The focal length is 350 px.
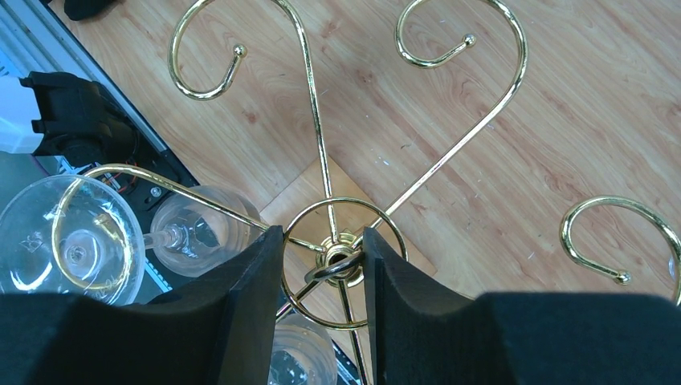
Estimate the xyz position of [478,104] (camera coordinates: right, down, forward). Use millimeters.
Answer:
(194, -118, 473)

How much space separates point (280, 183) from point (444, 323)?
441mm

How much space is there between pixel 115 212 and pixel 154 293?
1.218 feet

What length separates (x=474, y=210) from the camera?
46.1cm

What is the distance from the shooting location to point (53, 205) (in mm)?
150

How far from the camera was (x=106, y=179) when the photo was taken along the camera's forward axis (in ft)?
1.565

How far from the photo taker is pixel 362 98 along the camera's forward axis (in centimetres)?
48.1

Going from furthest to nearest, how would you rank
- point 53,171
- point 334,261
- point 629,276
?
point 53,171, point 629,276, point 334,261

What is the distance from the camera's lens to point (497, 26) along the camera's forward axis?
18.96 inches

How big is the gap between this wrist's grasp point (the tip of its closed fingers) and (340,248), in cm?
1.0

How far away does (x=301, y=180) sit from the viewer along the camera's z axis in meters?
0.454

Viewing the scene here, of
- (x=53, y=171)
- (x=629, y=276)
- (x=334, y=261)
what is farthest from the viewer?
(x=53, y=171)

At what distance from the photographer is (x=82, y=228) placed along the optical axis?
0.151 meters

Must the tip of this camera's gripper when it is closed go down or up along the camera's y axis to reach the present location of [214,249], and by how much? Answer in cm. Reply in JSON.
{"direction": "down", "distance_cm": 2.4}

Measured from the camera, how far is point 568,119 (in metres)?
0.466

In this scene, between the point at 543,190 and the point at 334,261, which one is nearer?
the point at 334,261

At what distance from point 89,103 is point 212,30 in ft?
0.683

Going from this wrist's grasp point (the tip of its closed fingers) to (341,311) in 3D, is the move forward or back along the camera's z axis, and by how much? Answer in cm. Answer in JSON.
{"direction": "forward", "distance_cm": 30.6}

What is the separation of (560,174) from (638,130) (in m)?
0.121

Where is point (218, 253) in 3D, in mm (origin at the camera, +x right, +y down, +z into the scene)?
(-88, 47, 256)

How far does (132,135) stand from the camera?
0.461 metres

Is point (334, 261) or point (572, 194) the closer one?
point (334, 261)

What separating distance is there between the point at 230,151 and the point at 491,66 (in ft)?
1.254

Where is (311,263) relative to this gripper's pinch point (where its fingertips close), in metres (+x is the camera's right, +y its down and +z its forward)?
(-0.028, 0.077, 0.311)

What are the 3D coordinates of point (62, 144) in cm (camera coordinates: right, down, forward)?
(-28.8, -4.8, 35.8)

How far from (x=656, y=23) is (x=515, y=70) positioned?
0.202 meters
